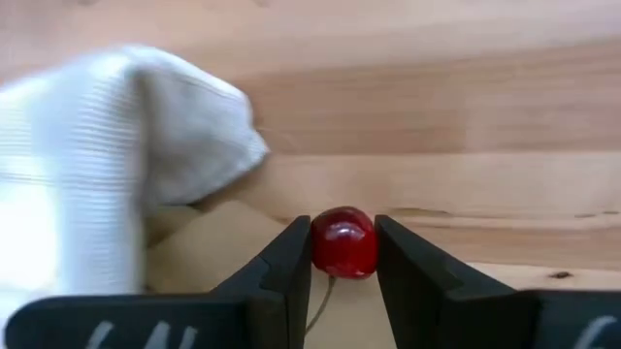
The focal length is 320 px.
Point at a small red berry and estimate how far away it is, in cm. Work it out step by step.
Position in the image: (342, 240)
Opposite edges: (319, 270), (372, 272)
Apparent size = sqrt((372 - 319)^2 + (272 - 270)^2) = 53 px
Physical size: about 1.7 cm
Depth = focal length * physical size / apparent size = 320 * 1.7 / 53 = 10.3 cm
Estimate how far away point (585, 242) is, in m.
0.110
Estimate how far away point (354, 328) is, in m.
0.135
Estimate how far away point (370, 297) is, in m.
0.132
